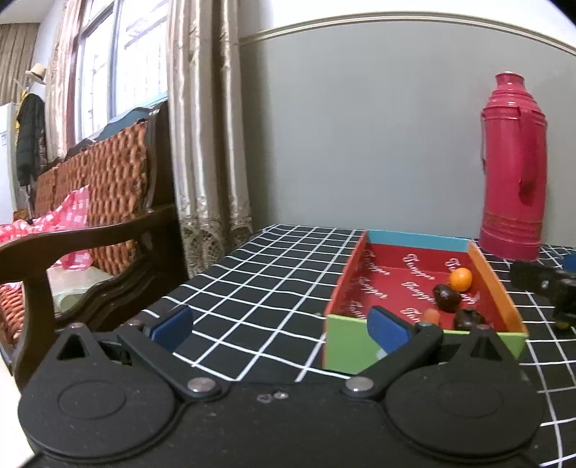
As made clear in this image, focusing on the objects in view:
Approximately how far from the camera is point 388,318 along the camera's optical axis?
4.40 inches

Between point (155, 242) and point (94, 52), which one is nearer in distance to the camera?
point (155, 242)

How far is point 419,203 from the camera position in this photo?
0.560 meters

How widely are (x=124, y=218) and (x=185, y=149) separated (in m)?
0.302

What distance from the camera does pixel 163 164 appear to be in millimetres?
692

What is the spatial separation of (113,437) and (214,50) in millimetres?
765

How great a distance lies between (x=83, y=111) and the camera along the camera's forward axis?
1.301m

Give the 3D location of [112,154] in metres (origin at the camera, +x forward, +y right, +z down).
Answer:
(0.749, -0.583, -0.310)

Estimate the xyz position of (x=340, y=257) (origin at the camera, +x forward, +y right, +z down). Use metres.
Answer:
(0.454, 0.101, 0.022)

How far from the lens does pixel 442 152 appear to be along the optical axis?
502 millimetres

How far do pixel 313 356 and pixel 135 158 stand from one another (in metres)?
0.751

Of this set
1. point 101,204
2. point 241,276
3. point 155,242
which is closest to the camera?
point 241,276

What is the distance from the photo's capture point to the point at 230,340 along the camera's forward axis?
257 mm

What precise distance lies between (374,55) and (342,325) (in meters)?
0.623

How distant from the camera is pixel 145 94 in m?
1.131

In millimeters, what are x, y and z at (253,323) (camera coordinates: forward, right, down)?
(285, -32, 87)

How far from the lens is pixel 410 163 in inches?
21.40

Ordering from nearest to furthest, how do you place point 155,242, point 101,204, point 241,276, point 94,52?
point 241,276
point 155,242
point 101,204
point 94,52

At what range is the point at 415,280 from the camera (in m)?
0.342

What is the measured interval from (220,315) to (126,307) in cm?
43.9

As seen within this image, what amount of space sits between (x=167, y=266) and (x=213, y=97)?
478mm

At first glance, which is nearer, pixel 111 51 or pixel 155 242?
pixel 155 242
